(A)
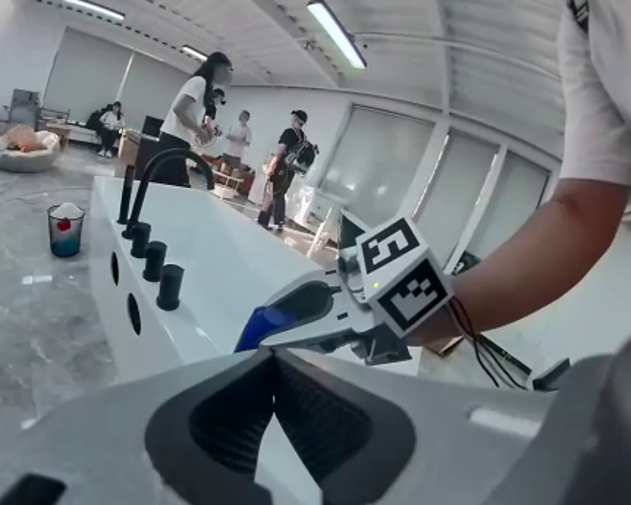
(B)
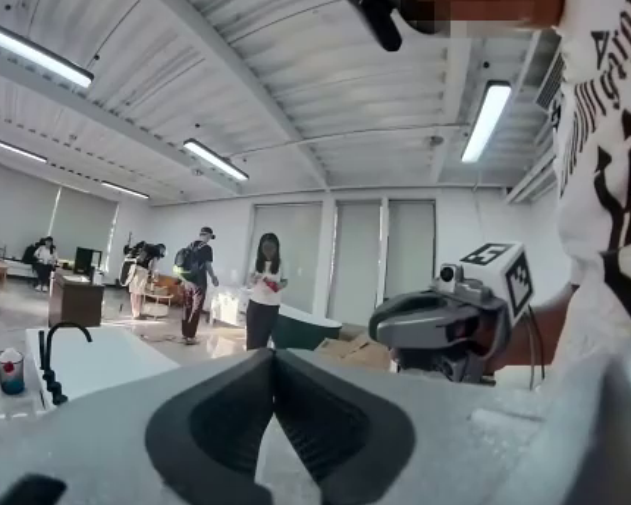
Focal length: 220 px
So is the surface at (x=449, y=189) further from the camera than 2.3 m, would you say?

yes

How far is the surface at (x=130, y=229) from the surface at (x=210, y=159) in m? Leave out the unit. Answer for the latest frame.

3.59

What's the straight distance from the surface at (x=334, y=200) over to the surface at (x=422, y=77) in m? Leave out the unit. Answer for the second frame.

2.58

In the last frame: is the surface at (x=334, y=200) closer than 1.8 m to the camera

no

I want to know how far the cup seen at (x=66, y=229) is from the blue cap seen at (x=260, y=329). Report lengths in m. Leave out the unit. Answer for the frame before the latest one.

1.54

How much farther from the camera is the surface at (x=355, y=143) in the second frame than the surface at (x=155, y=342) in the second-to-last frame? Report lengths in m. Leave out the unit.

2.43

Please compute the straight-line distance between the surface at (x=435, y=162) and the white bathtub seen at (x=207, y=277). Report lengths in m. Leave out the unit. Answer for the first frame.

3.62

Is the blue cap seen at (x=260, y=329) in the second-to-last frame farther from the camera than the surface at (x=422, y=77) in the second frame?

no

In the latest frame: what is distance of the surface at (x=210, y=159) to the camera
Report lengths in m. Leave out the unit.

2.61

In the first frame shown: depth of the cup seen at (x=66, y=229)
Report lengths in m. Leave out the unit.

0.82

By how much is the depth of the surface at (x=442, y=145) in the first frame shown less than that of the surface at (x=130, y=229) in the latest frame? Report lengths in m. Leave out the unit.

1.11

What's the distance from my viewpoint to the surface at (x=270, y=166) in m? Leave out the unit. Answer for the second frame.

3.53

